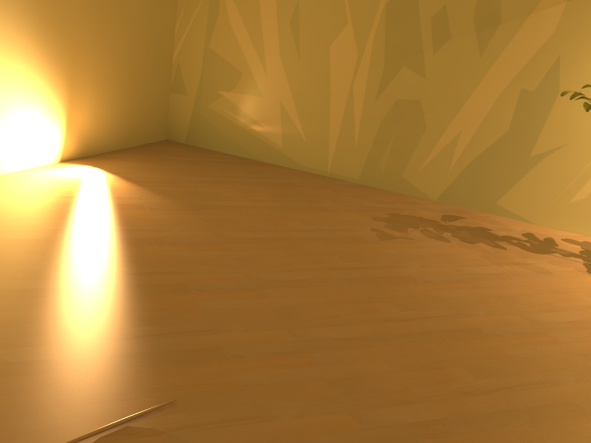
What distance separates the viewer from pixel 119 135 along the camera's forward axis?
11.6 ft

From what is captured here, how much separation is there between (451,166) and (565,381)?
171cm

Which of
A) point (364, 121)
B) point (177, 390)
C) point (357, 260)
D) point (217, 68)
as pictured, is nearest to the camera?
point (177, 390)

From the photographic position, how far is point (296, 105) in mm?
3580

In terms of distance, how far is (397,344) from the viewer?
6.02 feet

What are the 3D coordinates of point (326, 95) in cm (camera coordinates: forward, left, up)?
(350, -16, 66)

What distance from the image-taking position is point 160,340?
1.69m

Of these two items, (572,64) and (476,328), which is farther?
(572,64)

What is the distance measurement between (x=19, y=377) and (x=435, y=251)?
5.42 ft

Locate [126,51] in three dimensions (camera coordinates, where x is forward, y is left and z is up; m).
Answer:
(3.41, 0.86, 0.87)

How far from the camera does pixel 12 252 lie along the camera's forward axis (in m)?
2.09

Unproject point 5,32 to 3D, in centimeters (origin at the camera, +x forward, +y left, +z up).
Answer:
(269, 116, 76)

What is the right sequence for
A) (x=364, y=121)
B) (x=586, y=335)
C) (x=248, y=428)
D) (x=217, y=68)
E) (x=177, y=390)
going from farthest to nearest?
(x=217, y=68)
(x=364, y=121)
(x=586, y=335)
(x=177, y=390)
(x=248, y=428)

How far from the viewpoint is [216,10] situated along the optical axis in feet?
11.9

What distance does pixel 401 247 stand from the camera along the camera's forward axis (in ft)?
8.64

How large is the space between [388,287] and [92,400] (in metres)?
1.10

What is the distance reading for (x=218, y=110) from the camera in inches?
149

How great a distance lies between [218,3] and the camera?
3.62 metres

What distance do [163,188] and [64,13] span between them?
34.9 inches

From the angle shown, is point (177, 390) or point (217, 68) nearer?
point (177, 390)

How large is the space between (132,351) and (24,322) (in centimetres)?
30

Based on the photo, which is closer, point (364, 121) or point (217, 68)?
point (364, 121)

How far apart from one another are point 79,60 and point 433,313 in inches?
80.6
